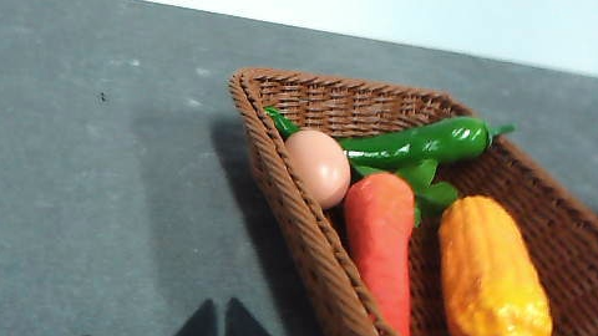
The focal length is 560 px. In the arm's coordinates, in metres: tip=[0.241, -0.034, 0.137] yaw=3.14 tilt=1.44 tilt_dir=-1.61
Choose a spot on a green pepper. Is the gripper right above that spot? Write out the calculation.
Green pepper: at (411, 144)
Going straight down, the gripper lands: below the picture
Error right in the picture ≈ 0.153 m
Error up in the picture ≈ 0.277 m
Picture right, in the arm's axes = (cos(yaw), sin(yaw)) = (cos(3.14), sin(3.14)) = (-1.000, 0.002)
Picture up, in the arm's axes = (-sin(yaw), cos(yaw)) = (-0.002, -1.000)
Move = error right × picture right + error up × picture up = 0.153 × (-1.000, 0.002) + 0.277 × (-0.002, -1.000) = (-0.154, -0.277) m
New position = tip + move = (0.241, -0.034) + (-0.154, -0.277) = (0.087, -0.311) m
Distance to move = √((-0.154)² + (-0.277)²) = 0.317 m
Lined up (within 0.02 m)? 0.317 ≥ 0.02, so no
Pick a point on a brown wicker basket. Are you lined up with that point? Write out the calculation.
Brown wicker basket: at (319, 242)
Going straight down, the gripper lands: below the picture
Error right in the picture ≈ 0.056 m
Error up in the picture ≈ 0.118 m
Picture right, in the arm's axes = (cos(yaw), sin(yaw)) = (cos(3.14), sin(3.14)) = (-1.000, 0.002)
Picture up, in the arm's axes = (-sin(yaw), cos(yaw)) = (-0.002, -1.000)
Move = error right × picture right + error up × picture up = 0.056 × (-1.000, 0.002) + 0.118 × (-0.002, -1.000) = (-0.056, -0.118) m
New position = tip + move = (0.241, -0.034) + (-0.056, -0.118) = (0.185, -0.152) m
Distance to move = √((-0.056)² + (-0.118)²) = 0.131 m
Lined up (within 0.02 m)? 0.131 ≥ 0.02, so no
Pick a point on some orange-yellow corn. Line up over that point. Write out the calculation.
Orange-yellow corn: at (492, 281)
Going straight down, the gripper lands: below the picture
Error right in the picture ≈ 0.145 m
Error up in the picture ≈ 0.121 m
Picture right, in the arm's axes = (cos(yaw), sin(yaw)) = (cos(3.14), sin(3.14)) = (-1.000, 0.002)
Picture up, in the arm's axes = (-sin(yaw), cos(yaw)) = (-0.002, -1.000)
Move = error right × picture right + error up × picture up = 0.145 × (-1.000, 0.002) + 0.121 × (-0.002, -1.000) = (-0.145, -0.121) m
New position = tip + move = (0.241, -0.034) + (-0.145, -0.121) = (0.096, -0.155) m
Distance to move = √((-0.145)² + (-0.121)²) = 0.189 m
Lined up before moving (within 0.02 m)? 0.189 ≥ 0.02, so no
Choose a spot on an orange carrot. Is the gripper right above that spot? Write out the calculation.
Orange carrot: at (380, 254)
Going straight down, the gripper lands: below the picture
Error right in the picture ≈ 0.101 m
Error up in the picture ≈ 0.149 m
Picture right, in the arm's axes = (cos(yaw), sin(yaw)) = (cos(3.14), sin(3.14)) = (-1.000, 0.002)
Picture up, in the arm's axes = (-sin(yaw), cos(yaw)) = (-0.002, -1.000)
Move = error right × picture right + error up × picture up = 0.101 × (-1.000, 0.002) + 0.149 × (-0.002, -1.000) = (-0.101, -0.149) m
New position = tip + move = (0.241, -0.034) + (-0.101, -0.149) = (0.140, -0.183) m
Distance to move = √((-0.101)² + (-0.149)²) = 0.180 m
Lined up (within 0.02 m)? 0.180 ≥ 0.02, so no
